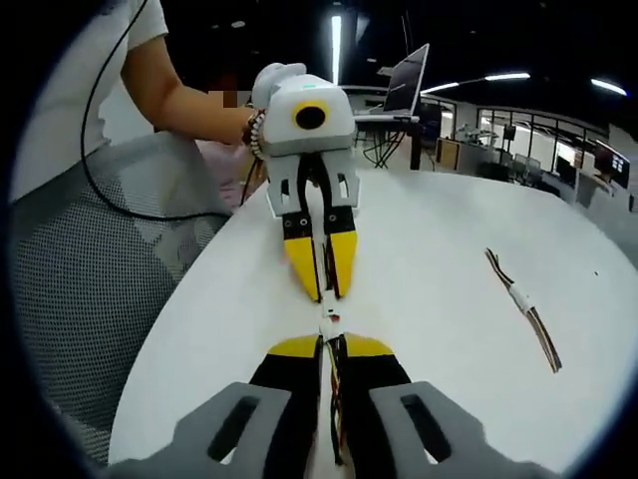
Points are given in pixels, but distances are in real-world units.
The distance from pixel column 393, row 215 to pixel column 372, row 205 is 4cm.
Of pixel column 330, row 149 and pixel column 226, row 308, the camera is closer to pixel column 226, row 308.
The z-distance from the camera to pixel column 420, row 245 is 21cm.
